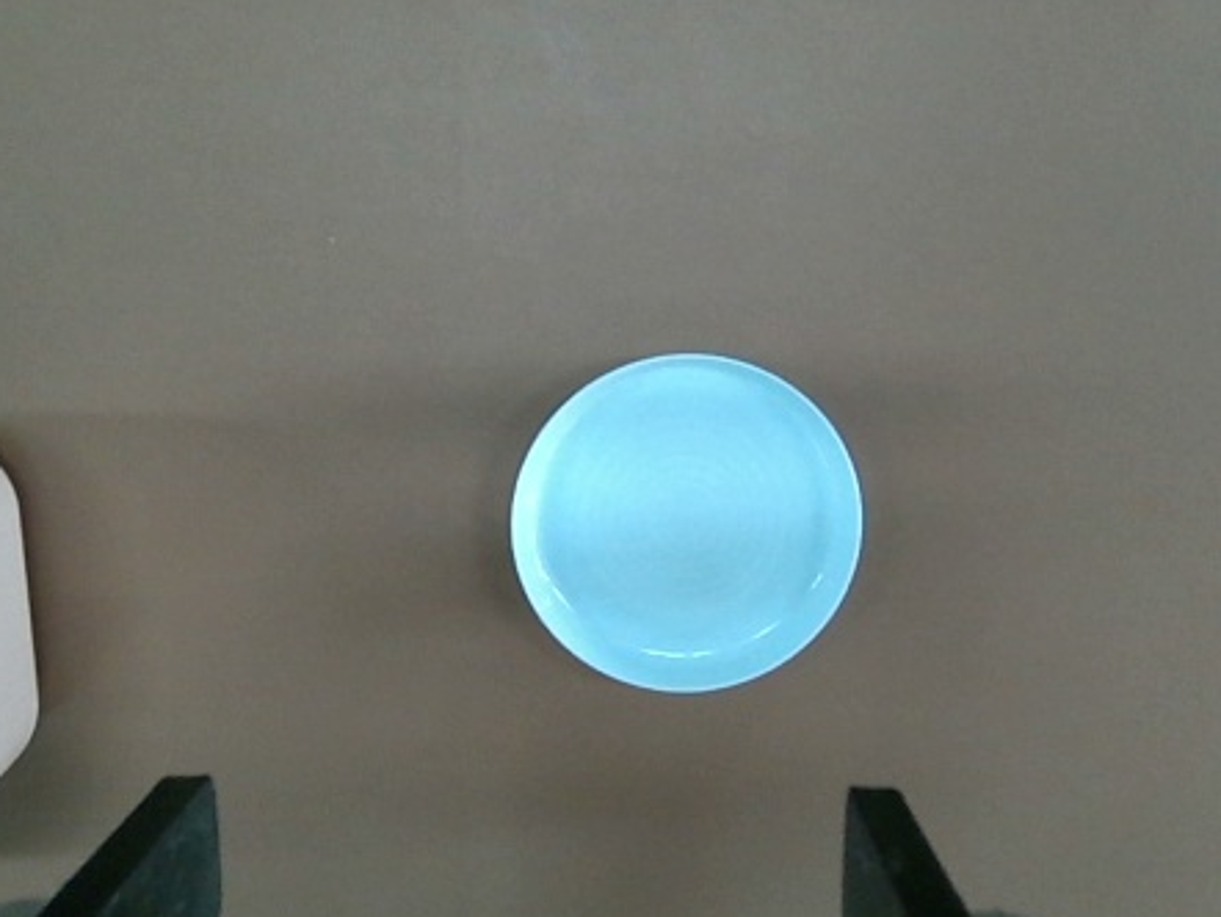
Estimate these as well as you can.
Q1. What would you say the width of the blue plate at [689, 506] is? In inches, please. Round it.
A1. 7

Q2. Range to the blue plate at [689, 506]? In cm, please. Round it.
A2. 58

